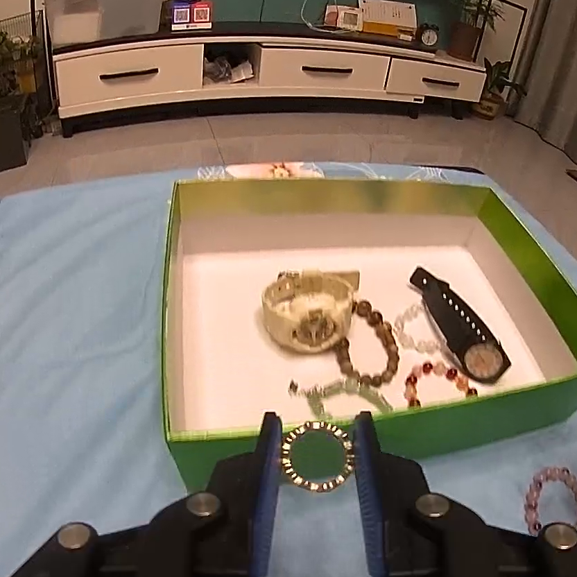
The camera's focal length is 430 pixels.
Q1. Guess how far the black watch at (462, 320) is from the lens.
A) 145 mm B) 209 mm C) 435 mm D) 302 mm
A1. D) 302 mm

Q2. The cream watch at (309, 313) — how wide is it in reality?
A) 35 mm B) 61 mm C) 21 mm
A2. B) 61 mm

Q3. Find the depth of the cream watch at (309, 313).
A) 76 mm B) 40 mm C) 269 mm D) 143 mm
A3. C) 269 mm

